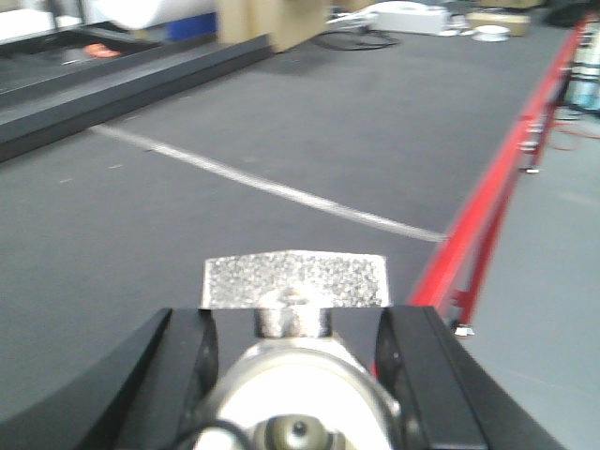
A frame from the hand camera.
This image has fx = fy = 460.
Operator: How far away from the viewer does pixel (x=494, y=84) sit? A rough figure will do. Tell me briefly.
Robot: Around 52 inches.
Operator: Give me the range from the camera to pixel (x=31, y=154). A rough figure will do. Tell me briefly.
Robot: The camera is 40 inches from pixel (x=31, y=154).
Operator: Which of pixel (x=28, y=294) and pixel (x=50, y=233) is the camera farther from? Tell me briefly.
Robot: Pixel (x=50, y=233) is more distant.
